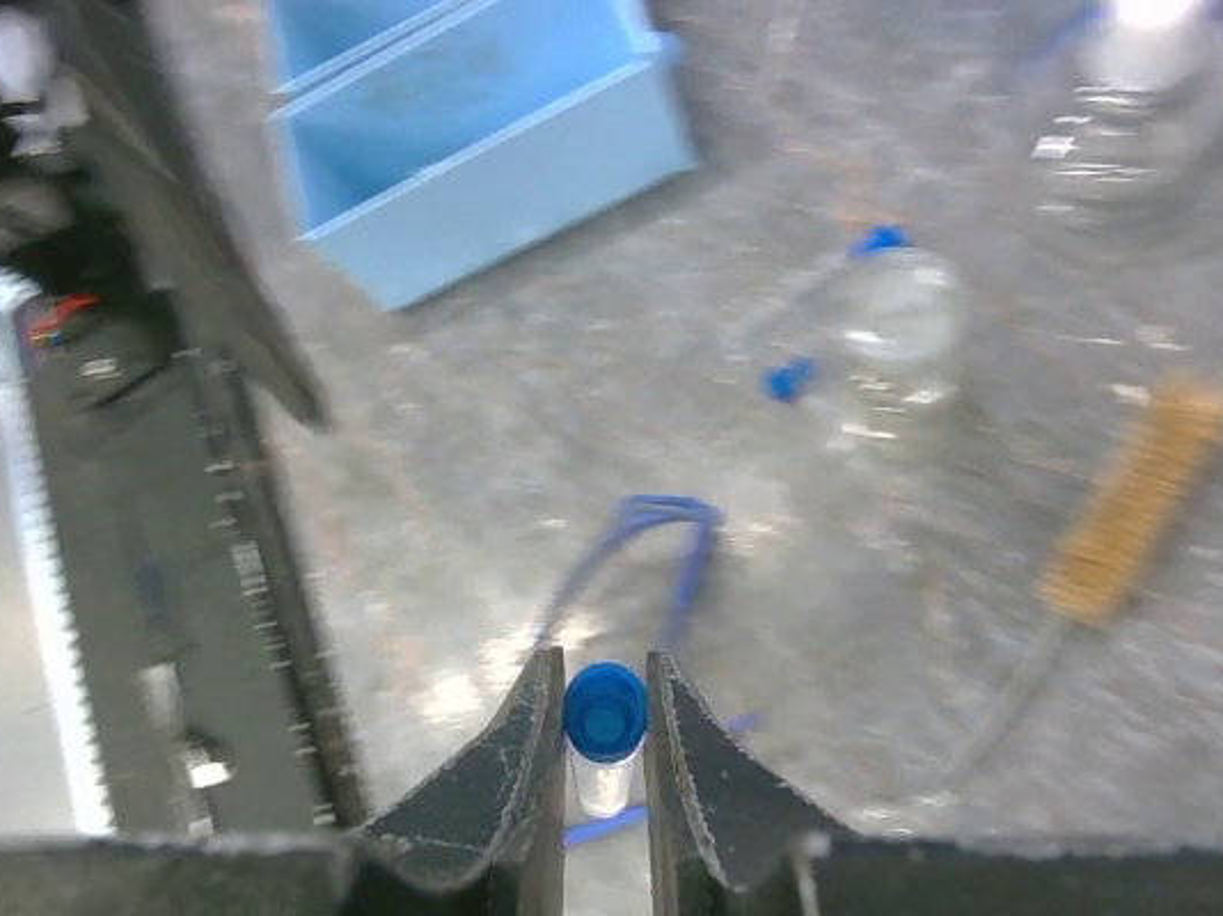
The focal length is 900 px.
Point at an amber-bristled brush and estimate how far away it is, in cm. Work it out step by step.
Location: (1100, 562)
Edges: (959, 788), (1210, 384)
Span in pixels = √((1210 − 959)² + (788 − 384)²) = 476 px
Physical span ≈ 17.4 cm
Depth = focal length × physical span ÷ span in pixels = 900 × 17.4 ÷ 476 = 32.9 cm
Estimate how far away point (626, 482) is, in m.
0.389
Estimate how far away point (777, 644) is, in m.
0.353
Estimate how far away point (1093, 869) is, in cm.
3.4
